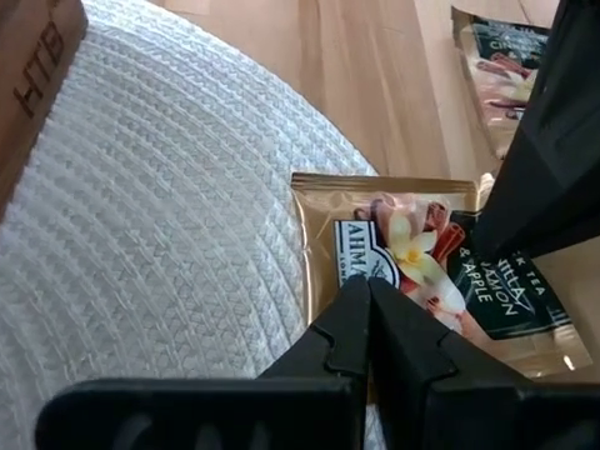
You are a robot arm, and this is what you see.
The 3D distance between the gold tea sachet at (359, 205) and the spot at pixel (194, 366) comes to 6.2 cm.
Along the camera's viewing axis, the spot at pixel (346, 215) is 11.7 cm out.
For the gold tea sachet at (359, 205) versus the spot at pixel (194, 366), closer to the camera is the spot at pixel (194, 366).
